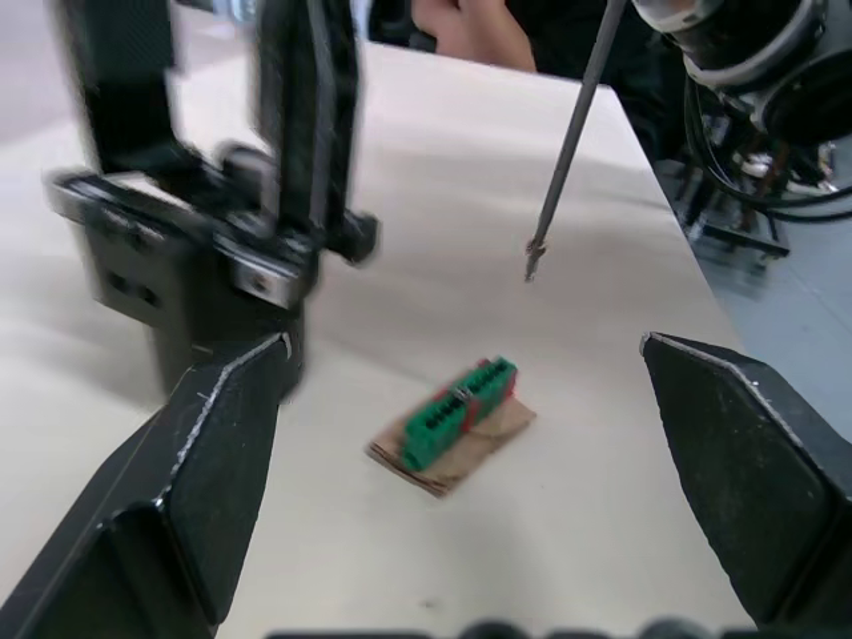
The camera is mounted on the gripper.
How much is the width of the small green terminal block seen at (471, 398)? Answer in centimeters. 1.5
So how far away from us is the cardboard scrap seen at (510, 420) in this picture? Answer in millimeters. 174
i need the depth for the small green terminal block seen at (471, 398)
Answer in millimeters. 159
